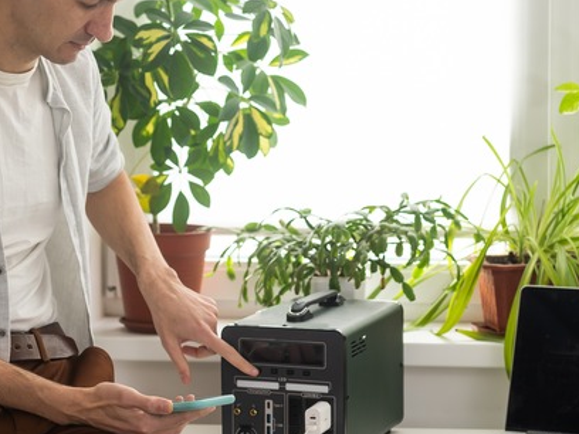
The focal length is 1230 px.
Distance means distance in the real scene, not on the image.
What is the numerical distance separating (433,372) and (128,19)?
0.94 metres

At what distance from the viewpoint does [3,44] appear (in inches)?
72.9

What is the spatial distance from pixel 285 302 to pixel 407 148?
0.50 meters

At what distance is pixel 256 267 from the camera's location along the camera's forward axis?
257cm

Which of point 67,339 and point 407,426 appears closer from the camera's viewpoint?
point 67,339

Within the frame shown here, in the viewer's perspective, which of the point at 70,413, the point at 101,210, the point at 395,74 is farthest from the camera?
the point at 395,74

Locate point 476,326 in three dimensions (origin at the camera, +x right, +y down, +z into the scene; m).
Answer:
(0.38, 0.22, 2.51)

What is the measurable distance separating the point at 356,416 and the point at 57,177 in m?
0.63

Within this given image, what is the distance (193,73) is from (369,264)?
50cm

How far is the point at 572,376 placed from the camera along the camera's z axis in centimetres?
216

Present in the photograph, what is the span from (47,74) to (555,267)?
3.35 ft

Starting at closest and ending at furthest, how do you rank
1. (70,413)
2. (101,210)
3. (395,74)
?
(70,413), (101,210), (395,74)

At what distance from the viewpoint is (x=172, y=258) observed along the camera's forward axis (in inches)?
96.5

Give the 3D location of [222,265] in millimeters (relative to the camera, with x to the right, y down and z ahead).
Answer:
(-144, 105, 2638)

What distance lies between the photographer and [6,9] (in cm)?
182

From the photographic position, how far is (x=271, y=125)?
2348 mm

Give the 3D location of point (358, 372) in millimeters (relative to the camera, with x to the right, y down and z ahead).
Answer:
(115, 258, 2052)

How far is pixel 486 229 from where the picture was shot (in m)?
2.55

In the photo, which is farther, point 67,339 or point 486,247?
point 486,247

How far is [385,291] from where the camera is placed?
258 centimetres

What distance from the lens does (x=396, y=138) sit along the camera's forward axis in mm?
2573

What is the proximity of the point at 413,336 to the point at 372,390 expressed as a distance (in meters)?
0.32

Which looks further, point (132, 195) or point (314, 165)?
point (314, 165)
